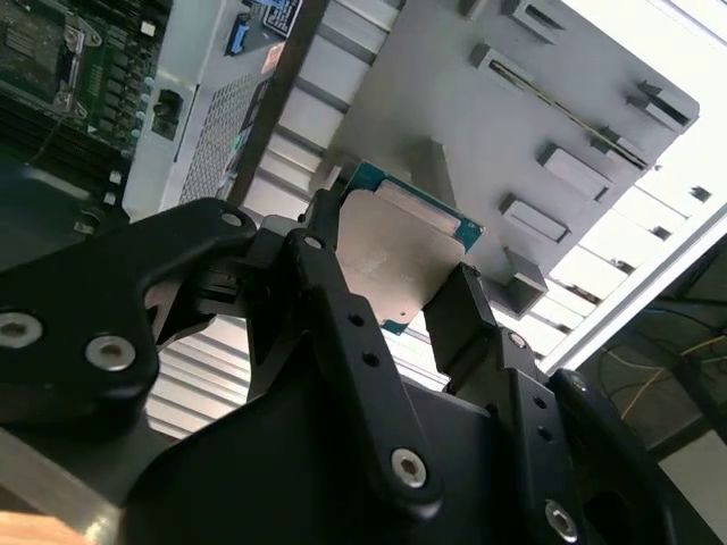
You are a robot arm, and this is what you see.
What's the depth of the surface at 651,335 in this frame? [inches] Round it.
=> 55 in.
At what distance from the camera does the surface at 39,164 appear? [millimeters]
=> 358 mm.
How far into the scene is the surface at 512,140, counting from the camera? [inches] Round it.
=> 13 in.
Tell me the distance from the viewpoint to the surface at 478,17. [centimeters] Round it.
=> 30 cm.
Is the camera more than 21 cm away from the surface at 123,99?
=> Yes.
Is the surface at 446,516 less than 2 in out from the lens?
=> No.
